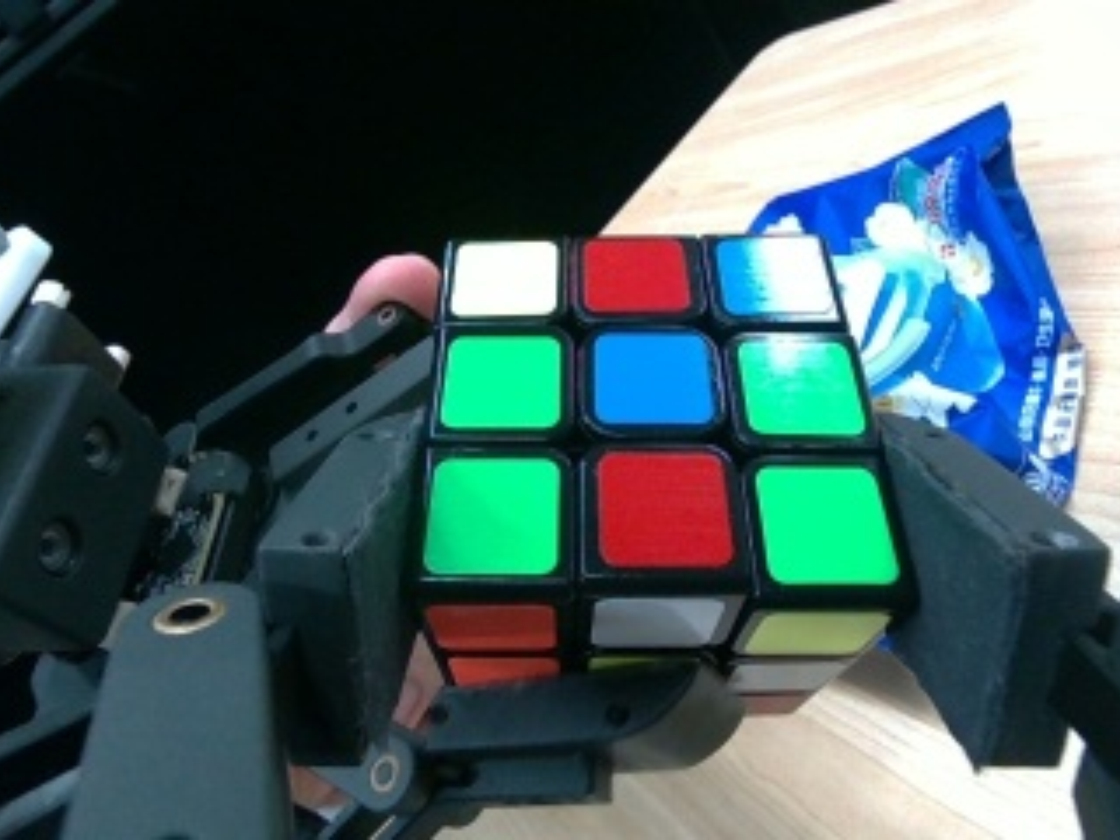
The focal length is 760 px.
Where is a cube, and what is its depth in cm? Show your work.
Position in the image: (656, 383)
Edges: (429, 442), (882, 484)
Apparent size = √((882 − 429)² + (484 − 442)²) = 455 px
True size ≈ 5.4 cm
Distance from the camera = focal length × true size / apparent size = 760 × 5.4 / 455 = 9.0 cm
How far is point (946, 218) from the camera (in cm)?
28.0
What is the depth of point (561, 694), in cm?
10.3
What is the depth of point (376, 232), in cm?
108.9
